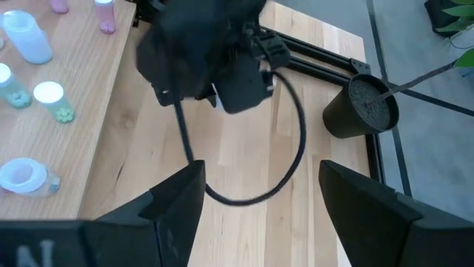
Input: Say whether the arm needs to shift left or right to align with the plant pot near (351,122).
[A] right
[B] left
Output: [A]
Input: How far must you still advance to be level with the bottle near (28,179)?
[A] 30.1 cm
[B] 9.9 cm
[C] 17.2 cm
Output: [B]
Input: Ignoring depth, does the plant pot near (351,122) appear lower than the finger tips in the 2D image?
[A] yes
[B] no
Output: [B]
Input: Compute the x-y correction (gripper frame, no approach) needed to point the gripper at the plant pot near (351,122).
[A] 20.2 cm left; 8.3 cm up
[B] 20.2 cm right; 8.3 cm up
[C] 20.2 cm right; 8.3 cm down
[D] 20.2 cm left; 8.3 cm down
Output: [C]
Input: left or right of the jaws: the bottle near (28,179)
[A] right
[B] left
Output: [B]
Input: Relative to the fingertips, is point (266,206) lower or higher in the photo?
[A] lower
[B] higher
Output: [A]
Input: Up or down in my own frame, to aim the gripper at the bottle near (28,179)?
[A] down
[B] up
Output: [A]
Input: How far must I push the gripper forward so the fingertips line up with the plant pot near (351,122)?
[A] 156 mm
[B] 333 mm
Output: [B]
